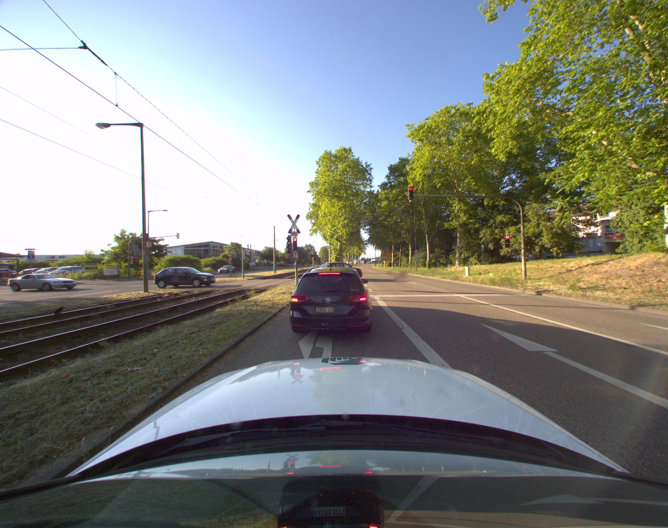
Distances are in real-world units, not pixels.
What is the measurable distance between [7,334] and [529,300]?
16.1 m

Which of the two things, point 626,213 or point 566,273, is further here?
point 626,213

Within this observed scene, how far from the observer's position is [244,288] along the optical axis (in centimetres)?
1593

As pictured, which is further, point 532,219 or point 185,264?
point 185,264

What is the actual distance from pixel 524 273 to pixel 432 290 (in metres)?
6.24

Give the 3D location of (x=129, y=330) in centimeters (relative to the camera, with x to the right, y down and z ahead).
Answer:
(-544, 175, 650)

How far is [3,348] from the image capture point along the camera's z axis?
200 inches

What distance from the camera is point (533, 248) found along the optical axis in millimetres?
25646

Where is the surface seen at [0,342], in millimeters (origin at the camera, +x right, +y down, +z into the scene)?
(-7354, 1721, 5434)

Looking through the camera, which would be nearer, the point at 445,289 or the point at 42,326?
the point at 42,326

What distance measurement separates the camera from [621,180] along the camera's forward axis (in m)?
15.0

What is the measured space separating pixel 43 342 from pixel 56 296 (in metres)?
15.1

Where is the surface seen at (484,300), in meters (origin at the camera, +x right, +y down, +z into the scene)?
(5.81, 1.48, 9.94)

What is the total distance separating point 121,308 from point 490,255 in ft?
142

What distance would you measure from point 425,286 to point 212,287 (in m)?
14.7

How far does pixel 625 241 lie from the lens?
18414mm

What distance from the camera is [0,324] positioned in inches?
278

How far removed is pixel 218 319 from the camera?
647 cm

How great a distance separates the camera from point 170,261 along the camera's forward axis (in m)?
46.1

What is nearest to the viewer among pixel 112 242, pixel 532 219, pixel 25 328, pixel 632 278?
pixel 25 328

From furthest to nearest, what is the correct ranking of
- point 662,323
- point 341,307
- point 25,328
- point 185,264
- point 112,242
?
point 185,264, point 112,242, point 25,328, point 662,323, point 341,307

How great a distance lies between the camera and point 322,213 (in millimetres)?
42462

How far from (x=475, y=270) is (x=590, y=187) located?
9.78 m
